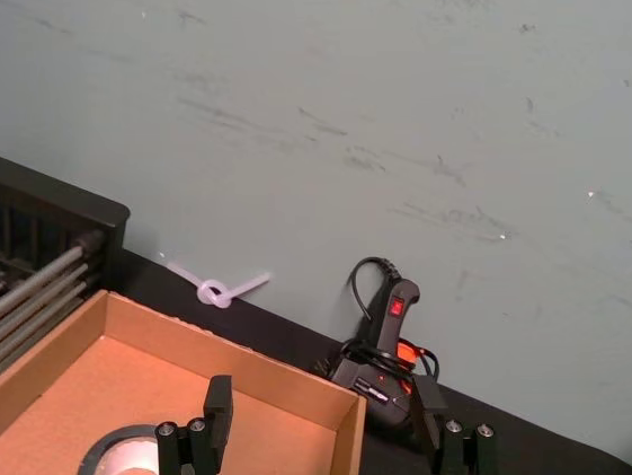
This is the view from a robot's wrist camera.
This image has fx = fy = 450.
straight-line distance pixel (x=464, y=97) to the brown box at (x=224, y=343) - 233 millimetres.
pixel (x=238, y=203) or the brown box at (x=224, y=343) nearer camera - The brown box at (x=224, y=343).
Distance (pixel (x=238, y=203), pixel (x=344, y=45)) - 150 millimetres.
depth at pixel (x=112, y=342) - 319 millimetres.
farther from lens, pixel (x=169, y=95) or pixel (x=464, y=97) - Pixel (x=169, y=95).
